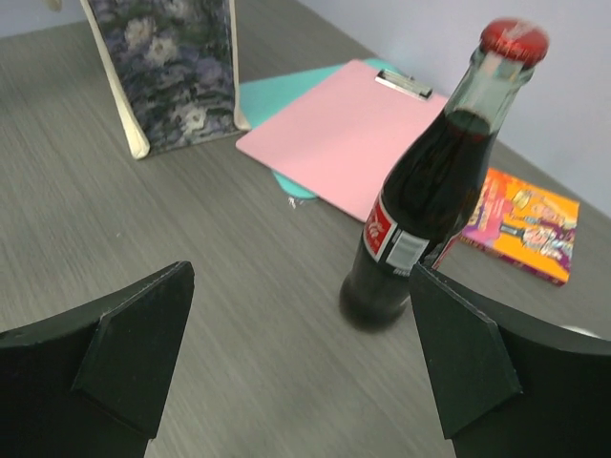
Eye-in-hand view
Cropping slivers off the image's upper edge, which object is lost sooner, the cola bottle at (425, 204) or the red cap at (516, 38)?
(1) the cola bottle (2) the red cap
2
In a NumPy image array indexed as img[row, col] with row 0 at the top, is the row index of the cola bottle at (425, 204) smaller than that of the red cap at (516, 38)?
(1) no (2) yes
1
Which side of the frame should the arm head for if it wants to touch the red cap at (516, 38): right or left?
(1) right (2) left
1
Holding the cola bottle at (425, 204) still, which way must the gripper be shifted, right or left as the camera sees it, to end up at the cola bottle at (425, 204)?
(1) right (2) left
1
